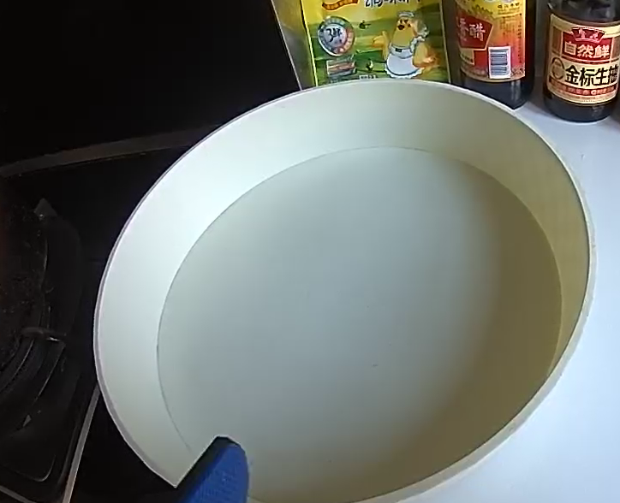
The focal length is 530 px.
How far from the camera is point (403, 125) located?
0.37 m

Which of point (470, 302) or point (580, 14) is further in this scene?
point (580, 14)

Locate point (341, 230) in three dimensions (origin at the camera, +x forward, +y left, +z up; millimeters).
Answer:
(355, -21, 14)

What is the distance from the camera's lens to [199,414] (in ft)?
1.00

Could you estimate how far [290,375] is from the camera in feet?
0.98

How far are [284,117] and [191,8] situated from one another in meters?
0.14

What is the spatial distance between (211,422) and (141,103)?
35.1cm

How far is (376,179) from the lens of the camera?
0.38m

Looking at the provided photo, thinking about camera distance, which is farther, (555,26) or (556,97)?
(556,97)

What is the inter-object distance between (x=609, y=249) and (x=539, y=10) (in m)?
0.21

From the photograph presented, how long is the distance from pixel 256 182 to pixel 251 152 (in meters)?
0.03

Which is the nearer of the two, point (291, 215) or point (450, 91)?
point (450, 91)

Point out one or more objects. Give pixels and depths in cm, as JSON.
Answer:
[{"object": "yellow seasoning pouch", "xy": [371, 2], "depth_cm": 42.7}, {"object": "round cream basin", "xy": [135, 288], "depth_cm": 34.2}]

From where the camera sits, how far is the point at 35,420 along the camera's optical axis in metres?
0.36

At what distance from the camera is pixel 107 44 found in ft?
1.50

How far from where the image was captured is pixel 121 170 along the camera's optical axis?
546 mm

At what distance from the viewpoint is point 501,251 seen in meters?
0.31

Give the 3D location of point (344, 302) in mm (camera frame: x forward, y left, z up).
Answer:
(319, -21, -31)
